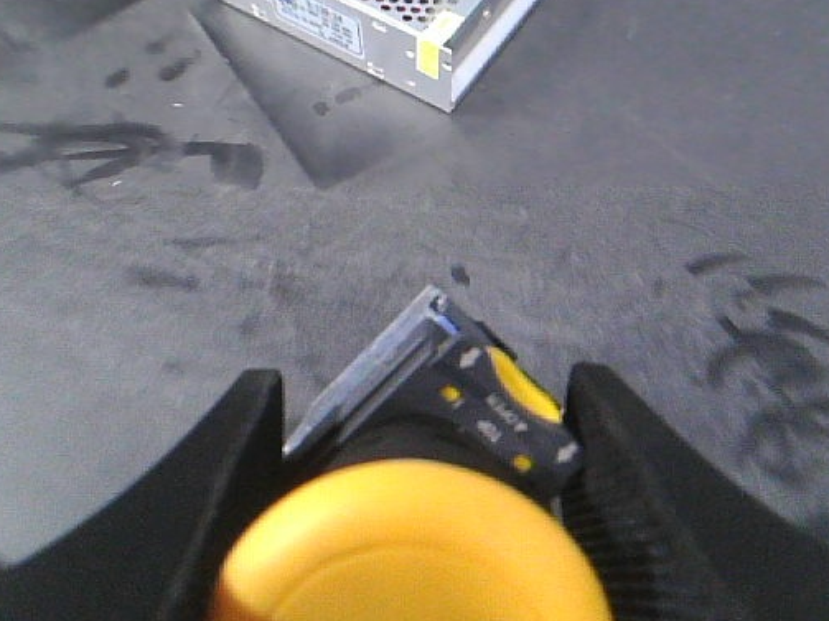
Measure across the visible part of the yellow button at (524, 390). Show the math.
Actual size ≈ 1.2 cm
Endpoints: (491, 358), (558, 422)
Size in pixels = √((558 - 491)² + (422 - 358)²) = 93 px
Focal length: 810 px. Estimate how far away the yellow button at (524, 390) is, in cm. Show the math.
Depth = focal length × actual size / size in pixels = 810 × 1.2 / 93 = 10.5 cm
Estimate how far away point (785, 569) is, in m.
0.07
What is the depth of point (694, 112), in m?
0.35
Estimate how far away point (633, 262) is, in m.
0.32
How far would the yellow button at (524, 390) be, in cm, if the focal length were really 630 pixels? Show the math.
Depth = focal length × actual size / size in pixels = 630 × 1.2 / 93 = 8.1 cm
